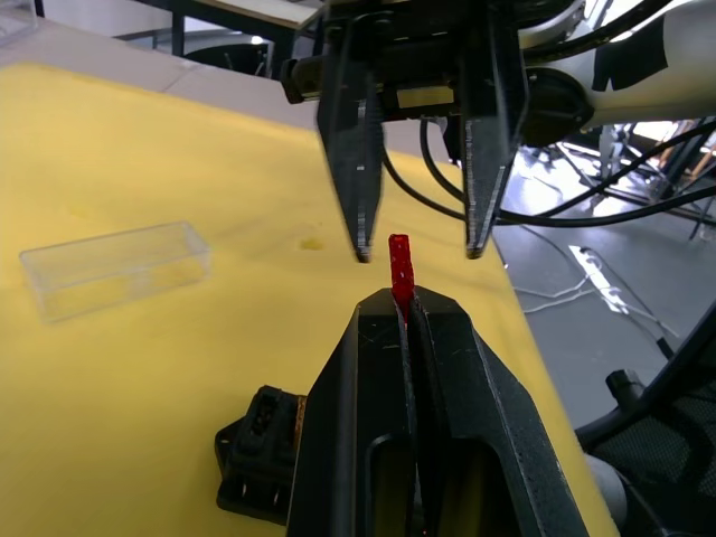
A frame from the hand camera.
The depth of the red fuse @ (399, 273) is 9.3 centimetres.
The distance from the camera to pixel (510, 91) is 11.2 centimetres.
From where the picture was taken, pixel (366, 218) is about 11.1 centimetres away.
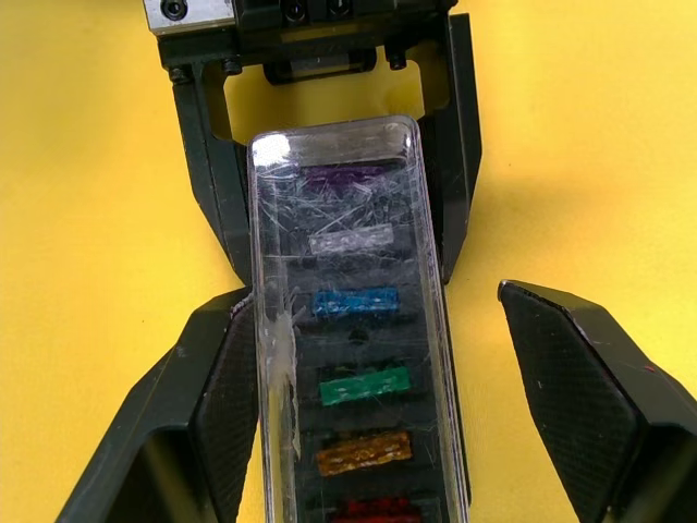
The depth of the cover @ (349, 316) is 9.2 centimetres.
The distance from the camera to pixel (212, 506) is 6.6 centimetres.
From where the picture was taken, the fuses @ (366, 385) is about 9.1 centimetres away.
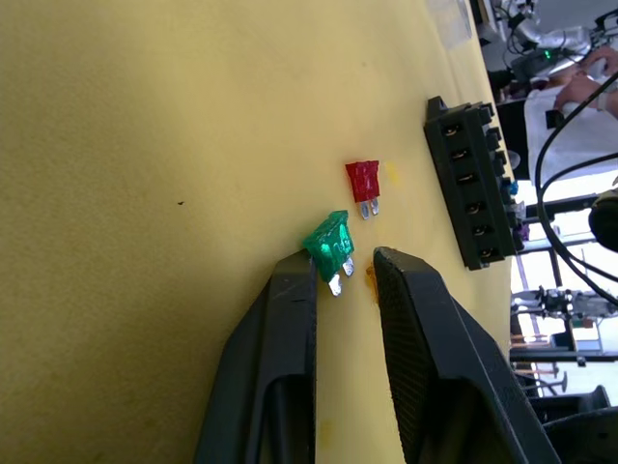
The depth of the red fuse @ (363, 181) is 13.3 centimetres.
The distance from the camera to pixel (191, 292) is 7.3 centimetres.
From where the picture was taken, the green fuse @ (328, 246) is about 10.0 centimetres away.
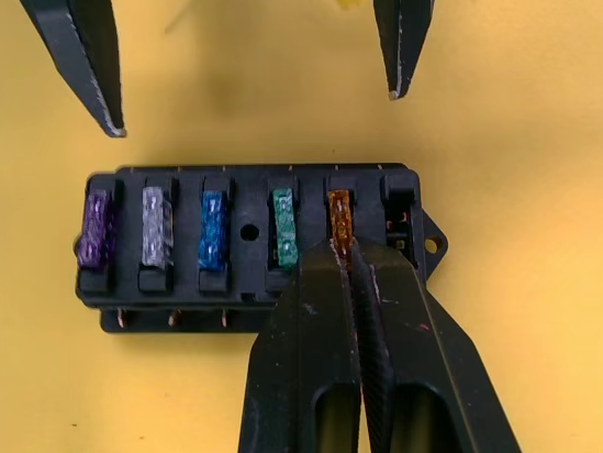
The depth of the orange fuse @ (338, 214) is 10.6 centimetres.
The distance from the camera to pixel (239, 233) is 11.0 centimetres.
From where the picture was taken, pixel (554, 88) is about 14.2 centimetres away.
